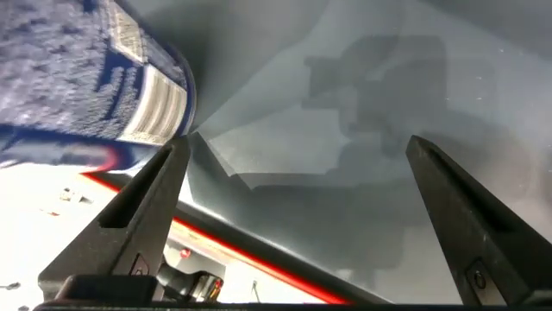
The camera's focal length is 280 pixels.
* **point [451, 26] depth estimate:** 13.8 cm.
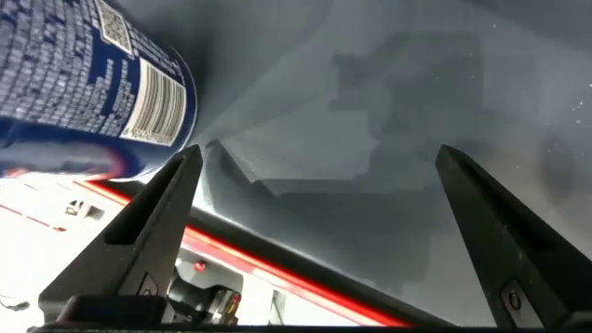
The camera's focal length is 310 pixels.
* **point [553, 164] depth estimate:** 13.8 cm.
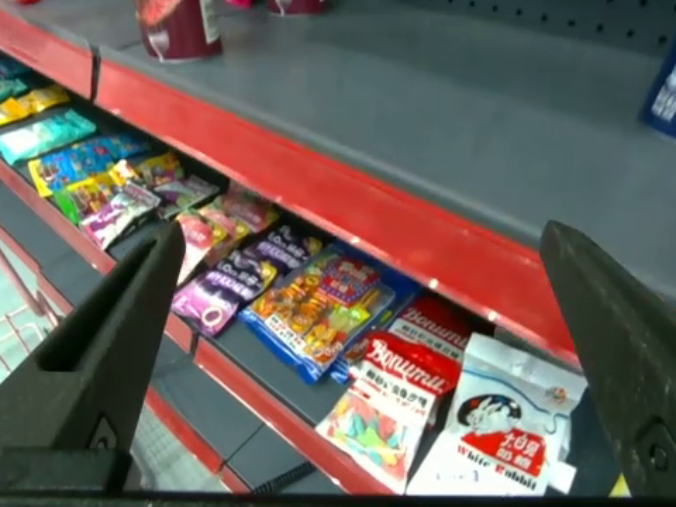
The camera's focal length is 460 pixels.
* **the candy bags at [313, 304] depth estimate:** 69.0 cm.
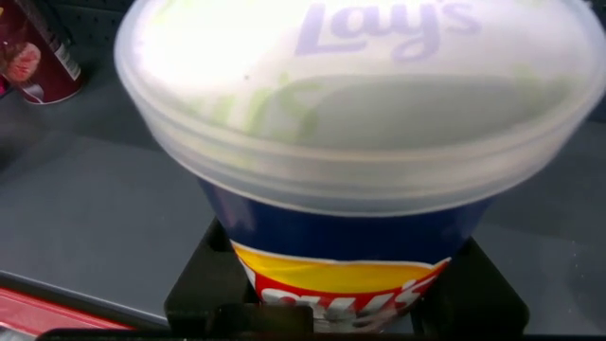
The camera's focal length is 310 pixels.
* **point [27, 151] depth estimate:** 29.8 cm.
